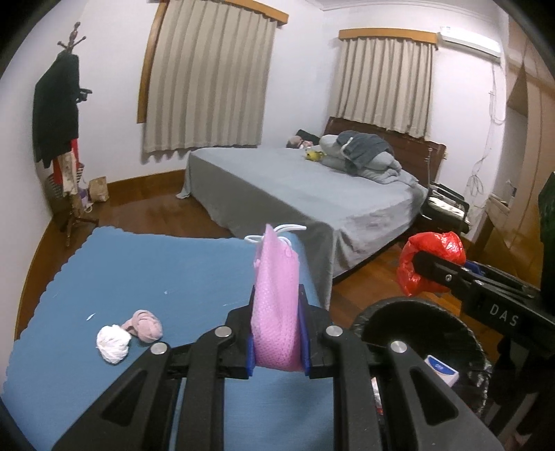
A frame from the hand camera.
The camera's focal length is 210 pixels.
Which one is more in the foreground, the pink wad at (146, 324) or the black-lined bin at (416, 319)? the pink wad
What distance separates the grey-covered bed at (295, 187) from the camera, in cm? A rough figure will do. 111 cm
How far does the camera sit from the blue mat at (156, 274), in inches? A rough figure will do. 15 in
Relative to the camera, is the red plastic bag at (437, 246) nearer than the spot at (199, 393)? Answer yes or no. no
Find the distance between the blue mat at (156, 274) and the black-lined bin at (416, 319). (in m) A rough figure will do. 0.57 m
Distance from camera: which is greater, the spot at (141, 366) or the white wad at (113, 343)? the white wad at (113, 343)
